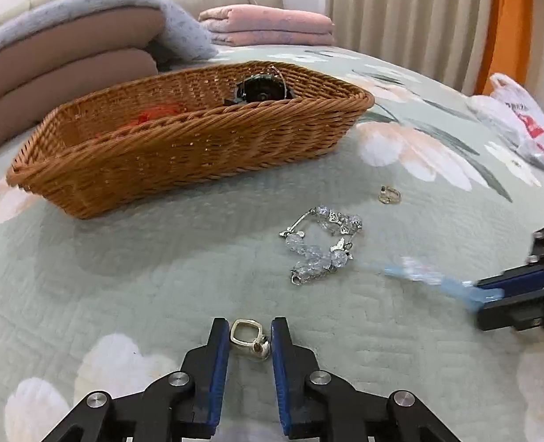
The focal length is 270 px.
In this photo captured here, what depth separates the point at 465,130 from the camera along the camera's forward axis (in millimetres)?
402

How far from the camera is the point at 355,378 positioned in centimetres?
10.3

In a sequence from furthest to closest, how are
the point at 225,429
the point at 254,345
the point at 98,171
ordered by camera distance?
the point at 98,171
the point at 254,345
the point at 225,429

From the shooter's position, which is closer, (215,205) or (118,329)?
(118,329)

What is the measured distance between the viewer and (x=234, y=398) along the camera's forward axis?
0.315ft

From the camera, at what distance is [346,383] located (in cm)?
7.1

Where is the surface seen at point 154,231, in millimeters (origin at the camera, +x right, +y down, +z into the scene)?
(-75, 5, 164)

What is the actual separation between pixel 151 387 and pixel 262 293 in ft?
0.25

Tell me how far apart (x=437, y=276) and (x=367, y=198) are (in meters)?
0.08

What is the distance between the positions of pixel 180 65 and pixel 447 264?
80.2 cm

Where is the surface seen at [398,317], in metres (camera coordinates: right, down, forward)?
(0.067, 0.049, 0.126)

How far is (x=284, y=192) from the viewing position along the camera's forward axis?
0.20 metres

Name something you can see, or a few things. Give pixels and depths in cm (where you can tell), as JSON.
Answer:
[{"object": "crystal bead bracelet", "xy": [324, 244]}, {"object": "small gold ring", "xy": [389, 195]}, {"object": "silver ring", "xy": [250, 339]}, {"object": "plastic bag", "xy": [527, 120]}, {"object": "wicker basket", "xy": [187, 153], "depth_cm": 17.0}]

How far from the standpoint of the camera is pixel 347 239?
16.6 centimetres

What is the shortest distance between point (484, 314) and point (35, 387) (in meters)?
0.24

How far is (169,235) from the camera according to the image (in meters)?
0.16

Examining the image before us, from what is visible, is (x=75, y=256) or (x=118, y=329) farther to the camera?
(x=75, y=256)

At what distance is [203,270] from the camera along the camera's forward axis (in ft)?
0.47
